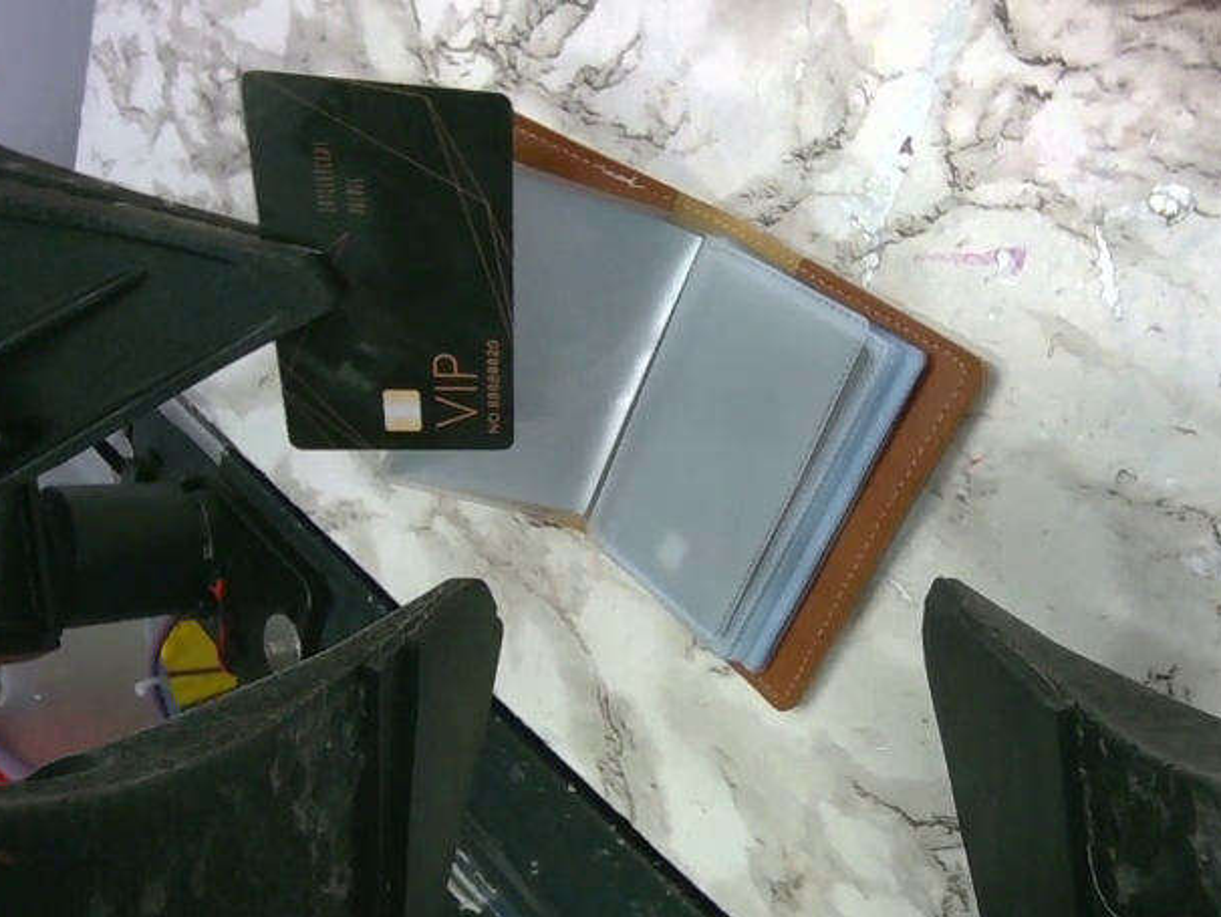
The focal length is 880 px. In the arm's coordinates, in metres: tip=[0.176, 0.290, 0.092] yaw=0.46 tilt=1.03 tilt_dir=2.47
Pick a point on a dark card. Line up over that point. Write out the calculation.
Dark card: at (377, 156)
Going straight down, the gripper lands at: (904, 569)
Error right in the image ≈ -0.076 m
Error up in the image ≈ 0.090 m
Image right, in the arm's axes = (cos(yaw), sin(yaw)) = (cos(0.46), sin(0.46)) = (0.896, 0.444)
Image up, in the arm's axes = (-sin(yaw), cos(yaw)) = (-0.444, 0.896)
Move = error right × image right + error up × image up = -0.076 × (0.896, 0.444) + 0.090 × (-0.444, 0.896) = (-0.108, 0.047) m
Goal = tip + move = (0.176, 0.290) + (-0.108, 0.047) = (0.068, 0.337) m
Length of the move = √((-0.108)² + 0.047²) = 0.118 m
Lined up before moving (within 0.02 m)? 0.118 ≥ 0.02, so no
